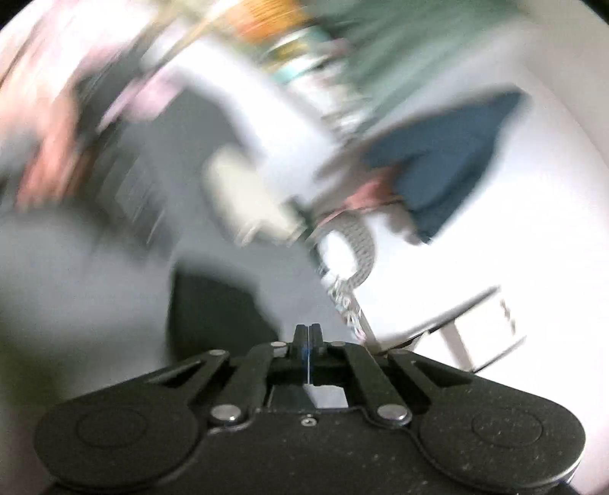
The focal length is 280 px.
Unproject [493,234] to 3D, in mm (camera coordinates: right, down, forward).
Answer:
(972, -155, 1266)

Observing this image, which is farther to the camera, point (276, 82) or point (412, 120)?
point (412, 120)

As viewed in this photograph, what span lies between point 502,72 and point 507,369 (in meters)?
1.720

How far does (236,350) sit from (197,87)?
2.232 ft

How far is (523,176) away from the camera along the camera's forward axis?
1.152m

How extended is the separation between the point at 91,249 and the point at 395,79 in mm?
1296

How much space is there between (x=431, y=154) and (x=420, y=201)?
0.241 m

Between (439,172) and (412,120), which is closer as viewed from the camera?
(439,172)

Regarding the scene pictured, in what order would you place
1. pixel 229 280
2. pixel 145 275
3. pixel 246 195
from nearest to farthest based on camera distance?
pixel 145 275 → pixel 229 280 → pixel 246 195

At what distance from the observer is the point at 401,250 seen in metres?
1.535

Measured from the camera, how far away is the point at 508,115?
38.00 inches

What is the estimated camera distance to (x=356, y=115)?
3.705 feet

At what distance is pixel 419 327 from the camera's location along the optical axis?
4.866 ft

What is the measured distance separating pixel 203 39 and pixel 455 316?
5.083ft

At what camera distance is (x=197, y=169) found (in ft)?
1.485

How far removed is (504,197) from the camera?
1221mm

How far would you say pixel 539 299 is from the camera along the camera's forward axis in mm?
1132

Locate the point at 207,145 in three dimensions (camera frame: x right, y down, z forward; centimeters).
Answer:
(-20.8, -24.0, 51.3)

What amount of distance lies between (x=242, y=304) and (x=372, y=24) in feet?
5.106

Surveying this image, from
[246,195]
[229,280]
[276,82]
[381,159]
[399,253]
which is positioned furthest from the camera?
[399,253]

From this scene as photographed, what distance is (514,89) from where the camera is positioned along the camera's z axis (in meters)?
0.929

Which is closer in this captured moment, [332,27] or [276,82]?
[276,82]

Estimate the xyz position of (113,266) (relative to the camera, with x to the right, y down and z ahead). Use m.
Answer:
(-0.210, 0.003, 0.250)
